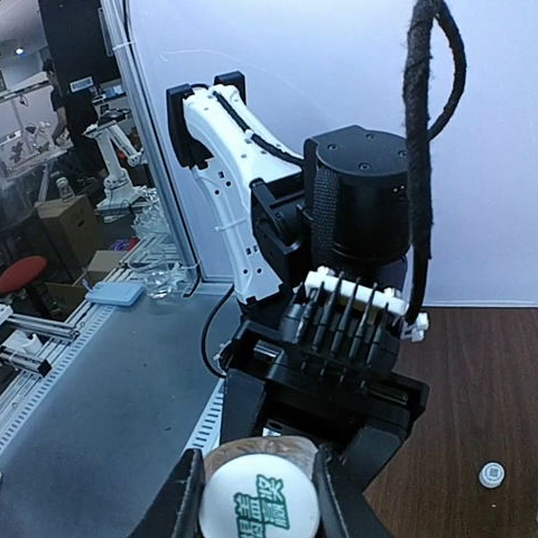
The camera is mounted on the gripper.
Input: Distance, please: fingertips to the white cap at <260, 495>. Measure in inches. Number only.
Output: 0.6
